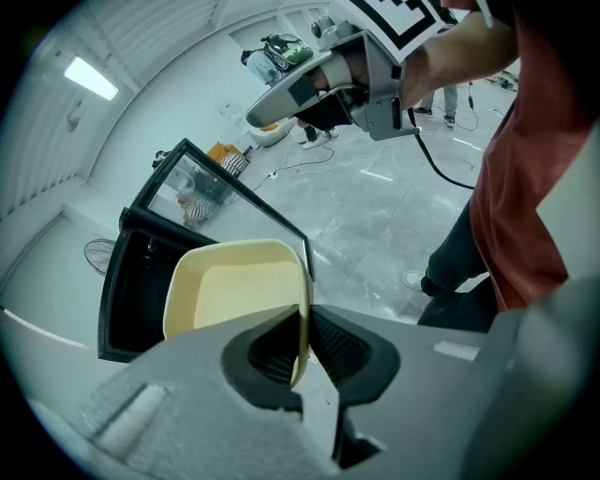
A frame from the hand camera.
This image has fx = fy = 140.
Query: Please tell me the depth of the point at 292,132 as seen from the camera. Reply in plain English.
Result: As far as I can tell, the point at 292,132 is 1872 mm from the camera.
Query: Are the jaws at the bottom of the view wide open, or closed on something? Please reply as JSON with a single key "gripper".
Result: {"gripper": "closed on something"}
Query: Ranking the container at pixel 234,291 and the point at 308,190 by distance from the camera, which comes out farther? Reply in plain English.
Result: Checking the container at pixel 234,291 against the point at 308,190, the farther from the camera turns out to be the point at 308,190.
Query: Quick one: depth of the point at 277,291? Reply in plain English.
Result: The z-distance from the camera to the point at 277,291 is 135 mm.
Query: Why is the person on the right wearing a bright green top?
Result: The top is actually reddish, not green.
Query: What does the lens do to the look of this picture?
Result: Fisheye distortion with dark corners
